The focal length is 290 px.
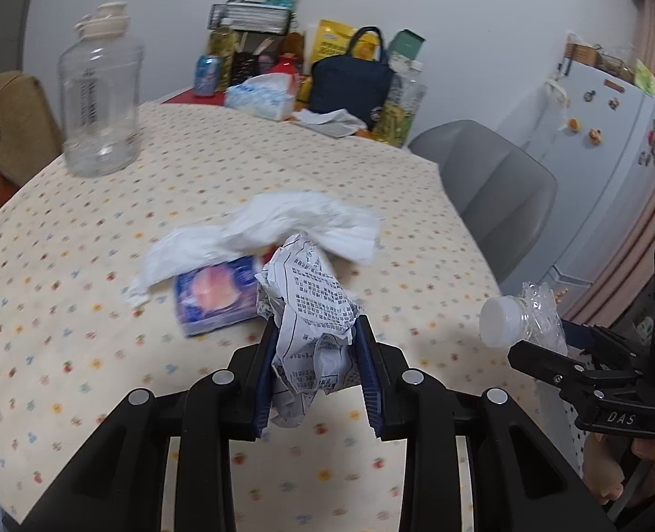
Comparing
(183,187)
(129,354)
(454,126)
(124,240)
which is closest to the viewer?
(129,354)

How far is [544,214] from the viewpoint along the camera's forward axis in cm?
52.5

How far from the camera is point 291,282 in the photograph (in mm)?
120

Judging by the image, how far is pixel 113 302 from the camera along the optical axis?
0.172 m

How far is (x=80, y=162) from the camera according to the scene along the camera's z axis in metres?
0.240

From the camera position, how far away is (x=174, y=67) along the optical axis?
2.513ft

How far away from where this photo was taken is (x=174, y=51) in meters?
0.719

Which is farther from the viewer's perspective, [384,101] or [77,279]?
[384,101]

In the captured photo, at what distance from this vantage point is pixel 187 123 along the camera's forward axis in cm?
43.8

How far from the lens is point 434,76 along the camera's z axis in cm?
85.9

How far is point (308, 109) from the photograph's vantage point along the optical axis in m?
0.674

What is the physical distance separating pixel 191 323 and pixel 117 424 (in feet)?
0.424

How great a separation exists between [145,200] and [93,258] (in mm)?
97

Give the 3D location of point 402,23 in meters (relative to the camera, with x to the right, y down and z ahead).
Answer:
(0.282, -0.857, 0.716)

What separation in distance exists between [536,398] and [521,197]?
1.819 feet

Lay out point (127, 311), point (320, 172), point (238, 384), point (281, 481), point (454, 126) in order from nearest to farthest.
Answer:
point (238, 384)
point (281, 481)
point (127, 311)
point (320, 172)
point (454, 126)

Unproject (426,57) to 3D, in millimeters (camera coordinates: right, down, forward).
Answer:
(381, -768, 805)

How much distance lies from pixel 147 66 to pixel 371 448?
1.283 m

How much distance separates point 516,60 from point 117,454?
1.421 metres

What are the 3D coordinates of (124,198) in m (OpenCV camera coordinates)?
(-0.225, -0.072, 0.251)

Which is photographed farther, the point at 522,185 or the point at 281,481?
the point at 522,185

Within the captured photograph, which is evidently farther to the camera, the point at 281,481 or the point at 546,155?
the point at 546,155

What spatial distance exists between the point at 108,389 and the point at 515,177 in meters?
0.867
